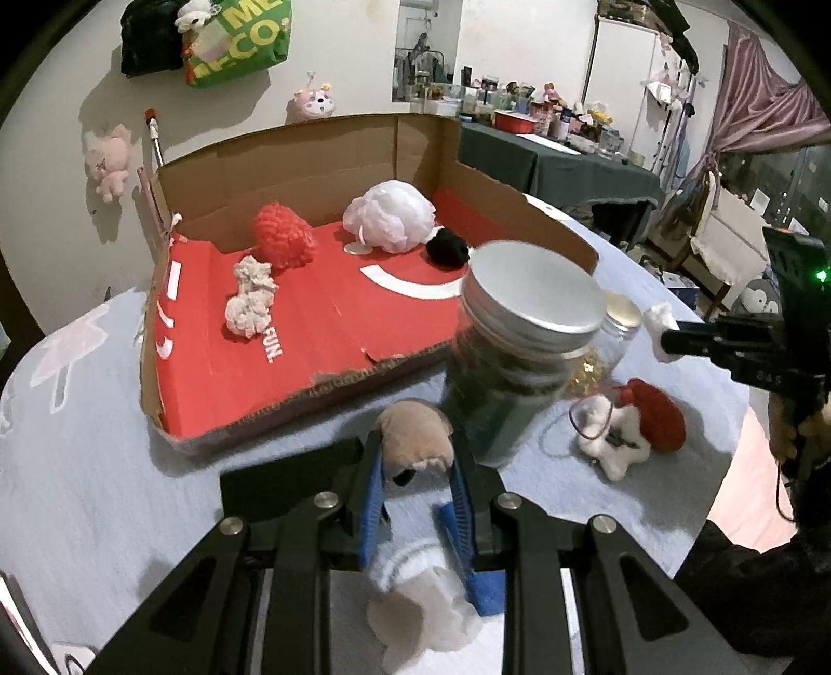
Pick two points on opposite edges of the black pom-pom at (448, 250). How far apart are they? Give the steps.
Physical size ≈ 4.1 cm
Opposite edges: (434, 266), (461, 237)
Size in the image = √((461 − 434)² + (266 − 237)²) = 40 px
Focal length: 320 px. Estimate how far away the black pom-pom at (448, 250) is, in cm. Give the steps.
Depth = focal length × physical size / size in the image = 320 × 4.1 / 40 = 32.8 cm
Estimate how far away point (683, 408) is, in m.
0.226
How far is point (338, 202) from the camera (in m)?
0.354
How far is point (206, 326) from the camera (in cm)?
22.1
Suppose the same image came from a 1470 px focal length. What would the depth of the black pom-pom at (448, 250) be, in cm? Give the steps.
Depth = focal length × physical size / size in the image = 1470 × 4.1 / 40 = 150.7 cm
